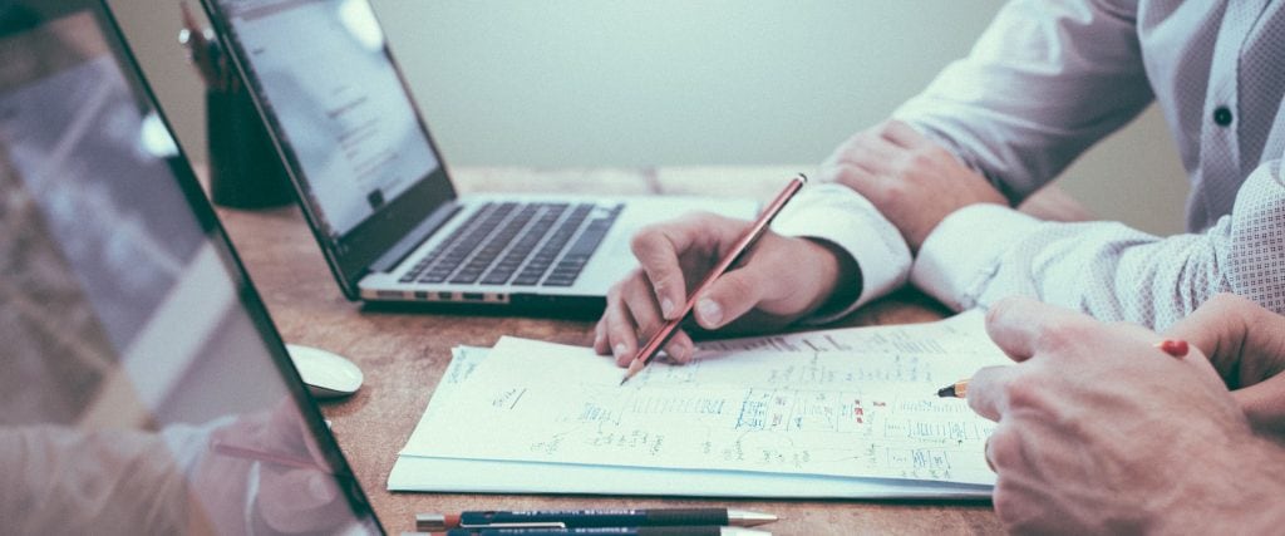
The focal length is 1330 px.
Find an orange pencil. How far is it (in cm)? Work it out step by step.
Pixel: (1163, 347)
Edges: (938, 393), (1186, 344)
Size in the image = √((1186 - 938)² + (393 - 344)²) = 253 px
Actual size ≈ 10.2 cm
Depth = focal length · actual size / size in the image = 1330 · 10.2 / 253 = 53.6 cm
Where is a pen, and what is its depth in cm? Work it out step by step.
Pixel: (595, 519)
Edges: (415, 521), (774, 516)
Size in the image = √((774 - 415)² + (521 - 516)²) = 359 px
Actual size ≈ 14.6 cm
Depth = focal length · actual size / size in the image = 1330 · 14.6 / 359 = 54.1 cm
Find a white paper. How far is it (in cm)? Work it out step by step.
Pixel: (713, 416)
Edges: (415, 431), (985, 421)
Size in the image = √((985 - 415)² + (431 - 421)²) = 570 px
Actual size ≈ 26.7 cm
Depth = focal length · actual size / size in the image = 1330 · 26.7 / 570 = 62.3 cm
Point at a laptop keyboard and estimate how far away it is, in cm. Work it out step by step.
Pixel: (518, 245)
Edges: (403, 278), (610, 226)
Size in the image = √((610 - 403)² + (278 - 226)²) = 213 px
Actual size ≈ 13.9 cm
Depth = focal length · actual size / size in the image = 1330 · 13.9 / 213 = 86.8 cm
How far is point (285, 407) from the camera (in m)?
0.49
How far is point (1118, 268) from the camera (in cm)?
72.5
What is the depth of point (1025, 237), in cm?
77.9
